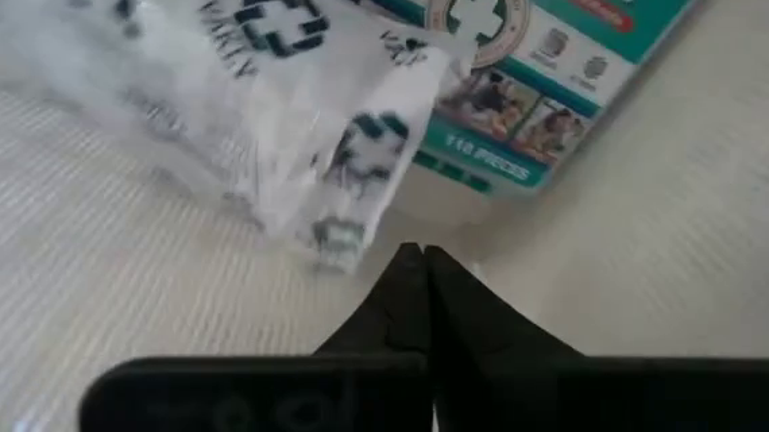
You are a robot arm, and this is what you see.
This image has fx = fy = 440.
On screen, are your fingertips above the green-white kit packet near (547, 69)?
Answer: no
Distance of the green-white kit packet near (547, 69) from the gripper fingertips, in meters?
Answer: 0.103
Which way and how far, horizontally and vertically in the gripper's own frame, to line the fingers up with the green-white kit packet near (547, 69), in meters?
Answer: right by 0.051, then up by 0.043
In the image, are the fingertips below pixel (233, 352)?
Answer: no
